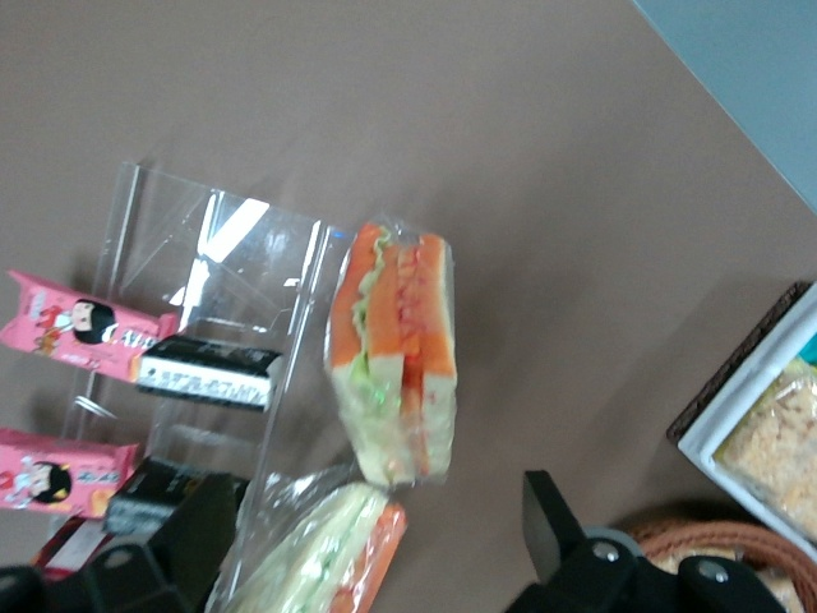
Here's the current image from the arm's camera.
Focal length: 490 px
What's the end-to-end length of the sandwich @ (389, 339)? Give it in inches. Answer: 5.6 in
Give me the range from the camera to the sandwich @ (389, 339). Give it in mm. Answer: 185 mm
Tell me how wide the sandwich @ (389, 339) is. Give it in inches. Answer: 1.9 in
